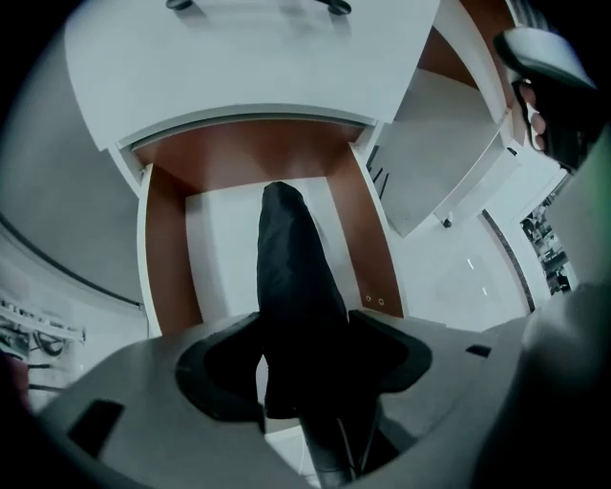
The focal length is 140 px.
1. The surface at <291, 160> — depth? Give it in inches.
8.4 in.
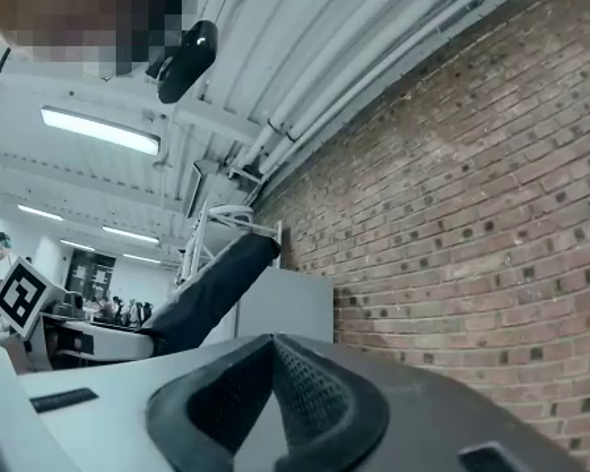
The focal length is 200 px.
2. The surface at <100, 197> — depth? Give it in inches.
105.9 in.
